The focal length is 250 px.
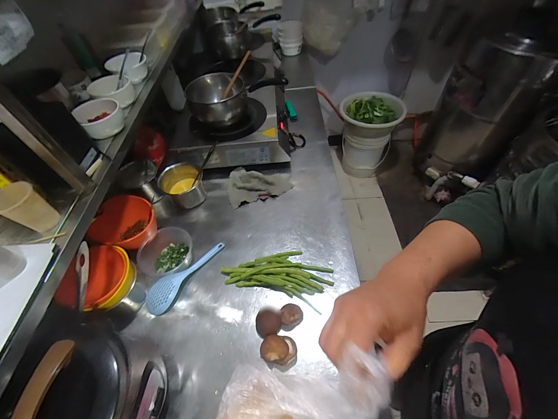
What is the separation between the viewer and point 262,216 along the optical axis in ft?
2.60

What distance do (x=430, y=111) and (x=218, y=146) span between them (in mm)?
1807

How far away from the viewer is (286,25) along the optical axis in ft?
4.38

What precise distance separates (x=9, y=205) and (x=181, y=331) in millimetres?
413

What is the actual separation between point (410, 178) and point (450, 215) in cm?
166.0

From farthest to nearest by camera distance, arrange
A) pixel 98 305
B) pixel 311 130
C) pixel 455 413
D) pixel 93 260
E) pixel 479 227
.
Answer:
pixel 311 130 → pixel 93 260 → pixel 98 305 → pixel 479 227 → pixel 455 413

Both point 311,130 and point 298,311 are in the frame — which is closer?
point 298,311

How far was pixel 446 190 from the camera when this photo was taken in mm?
1615

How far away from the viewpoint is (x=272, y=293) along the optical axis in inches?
25.46

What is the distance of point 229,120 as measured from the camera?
0.86 meters

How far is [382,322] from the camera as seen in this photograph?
0.23 meters

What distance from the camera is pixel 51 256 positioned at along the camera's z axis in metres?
0.40

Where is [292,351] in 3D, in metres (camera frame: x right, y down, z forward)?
(0.029, 0.300, 0.534)

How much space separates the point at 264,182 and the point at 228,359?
50.9 centimetres

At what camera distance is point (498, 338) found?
0.24 meters

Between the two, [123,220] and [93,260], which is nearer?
[93,260]

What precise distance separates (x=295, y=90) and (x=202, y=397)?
1.22 meters

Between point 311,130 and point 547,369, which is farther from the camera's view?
point 311,130

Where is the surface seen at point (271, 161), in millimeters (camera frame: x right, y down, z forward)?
(-25, -170, 889)

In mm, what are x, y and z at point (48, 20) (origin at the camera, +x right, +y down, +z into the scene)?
(-569, -467, 625)

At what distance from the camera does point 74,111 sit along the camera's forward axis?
59.5 centimetres

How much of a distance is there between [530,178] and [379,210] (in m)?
1.49

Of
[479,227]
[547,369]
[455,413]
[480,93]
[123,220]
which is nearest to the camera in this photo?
[547,369]
